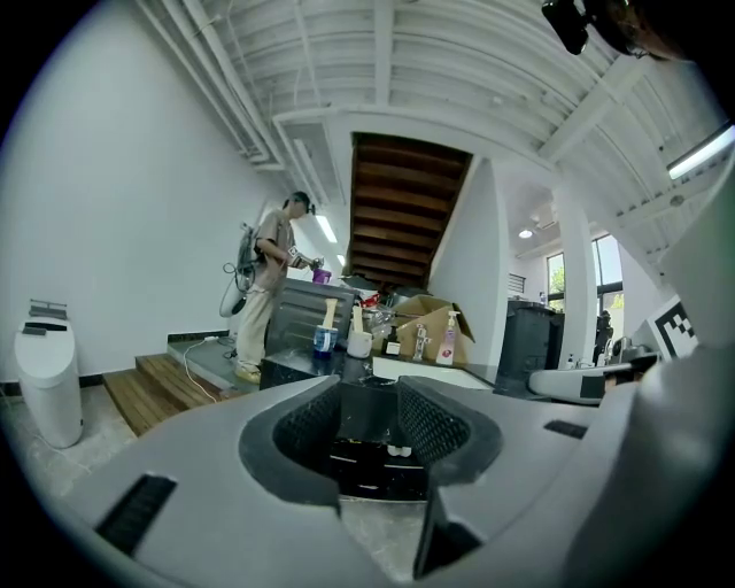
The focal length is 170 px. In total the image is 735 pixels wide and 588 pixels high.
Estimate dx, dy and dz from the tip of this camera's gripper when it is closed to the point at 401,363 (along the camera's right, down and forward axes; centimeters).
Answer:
(13.4, 27.5, 62.8)

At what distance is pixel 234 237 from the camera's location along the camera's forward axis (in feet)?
5.908

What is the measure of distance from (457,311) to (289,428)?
88.2 cm

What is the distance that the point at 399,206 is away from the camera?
80.54 inches

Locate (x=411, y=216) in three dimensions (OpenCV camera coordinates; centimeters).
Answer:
(55.0, -97.9, 214.4)

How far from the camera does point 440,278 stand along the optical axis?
7.821 feet

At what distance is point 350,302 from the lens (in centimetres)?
101.4

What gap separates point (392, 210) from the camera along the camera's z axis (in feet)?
7.061

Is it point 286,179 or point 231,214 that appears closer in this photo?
point 231,214

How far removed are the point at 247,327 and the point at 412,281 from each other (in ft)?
8.185

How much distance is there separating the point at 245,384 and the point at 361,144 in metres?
2.483

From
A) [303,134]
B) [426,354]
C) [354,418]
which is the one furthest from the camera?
[303,134]

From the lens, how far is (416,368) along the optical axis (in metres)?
0.727

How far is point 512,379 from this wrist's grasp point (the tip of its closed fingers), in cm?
79.6

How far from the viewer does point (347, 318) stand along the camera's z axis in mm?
1001

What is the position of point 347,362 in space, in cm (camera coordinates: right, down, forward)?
(-7.3, 23.3, 53.5)

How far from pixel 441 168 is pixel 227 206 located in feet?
8.099

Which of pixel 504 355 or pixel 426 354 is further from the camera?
pixel 504 355

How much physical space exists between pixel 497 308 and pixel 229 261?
282.3 cm

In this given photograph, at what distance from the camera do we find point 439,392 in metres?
0.078

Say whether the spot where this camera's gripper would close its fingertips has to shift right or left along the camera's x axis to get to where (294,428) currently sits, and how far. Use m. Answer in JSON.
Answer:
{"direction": "left", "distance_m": 0.043}

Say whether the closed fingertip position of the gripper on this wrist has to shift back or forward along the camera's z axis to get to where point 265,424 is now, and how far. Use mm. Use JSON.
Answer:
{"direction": "back", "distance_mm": 58}

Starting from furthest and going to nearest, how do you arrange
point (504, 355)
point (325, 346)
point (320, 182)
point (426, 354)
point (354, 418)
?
point (320, 182) > point (504, 355) > point (426, 354) > point (325, 346) > point (354, 418)

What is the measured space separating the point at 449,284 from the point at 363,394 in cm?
195.5

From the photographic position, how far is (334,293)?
1.023 meters

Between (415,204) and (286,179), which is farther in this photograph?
(286,179)

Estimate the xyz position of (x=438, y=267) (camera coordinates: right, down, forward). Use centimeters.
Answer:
(105.1, -36.5, 255.0)
